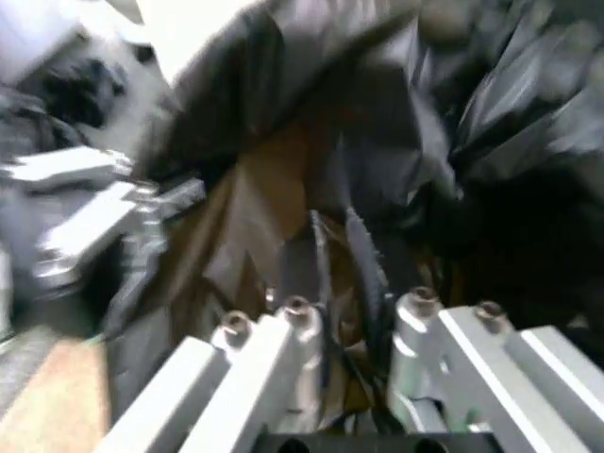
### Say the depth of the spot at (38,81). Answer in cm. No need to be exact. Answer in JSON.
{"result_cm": 93}

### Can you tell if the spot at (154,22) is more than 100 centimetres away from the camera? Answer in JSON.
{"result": false}

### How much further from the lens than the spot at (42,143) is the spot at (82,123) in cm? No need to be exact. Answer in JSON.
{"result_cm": 18}

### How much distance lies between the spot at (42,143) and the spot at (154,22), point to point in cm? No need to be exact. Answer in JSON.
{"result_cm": 33}

